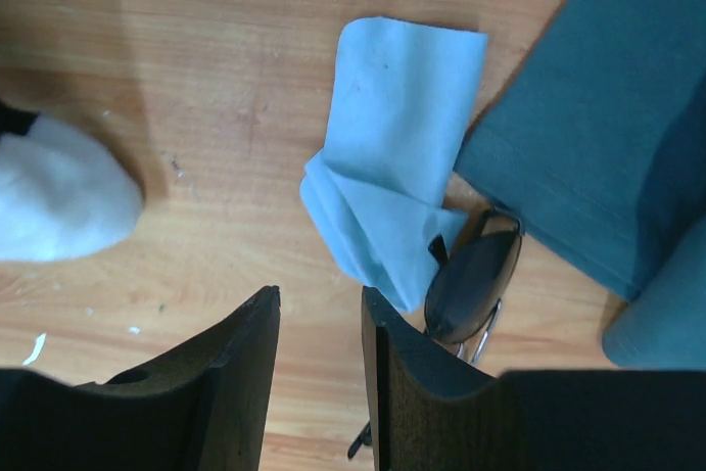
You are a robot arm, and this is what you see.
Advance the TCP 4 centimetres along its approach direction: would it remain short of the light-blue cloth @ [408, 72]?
yes
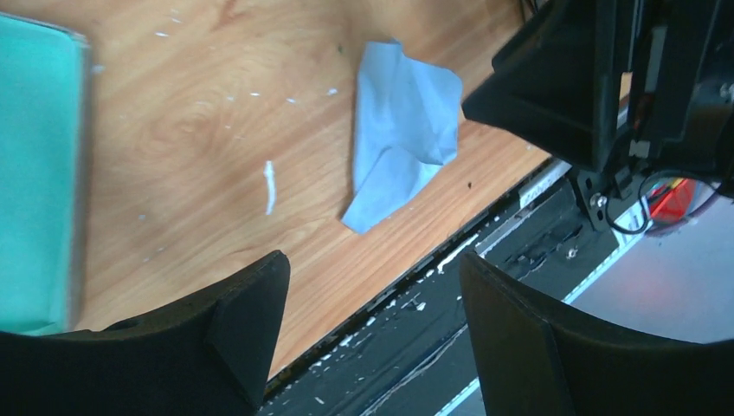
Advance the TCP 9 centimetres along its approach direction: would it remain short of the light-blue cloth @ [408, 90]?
yes
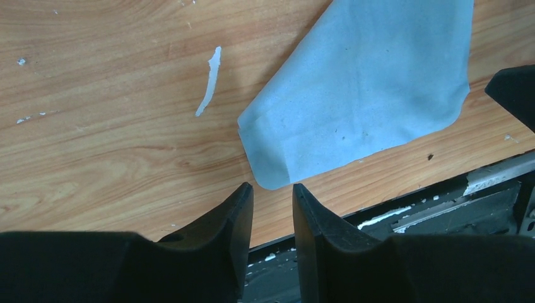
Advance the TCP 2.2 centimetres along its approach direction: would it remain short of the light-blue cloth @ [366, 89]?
yes
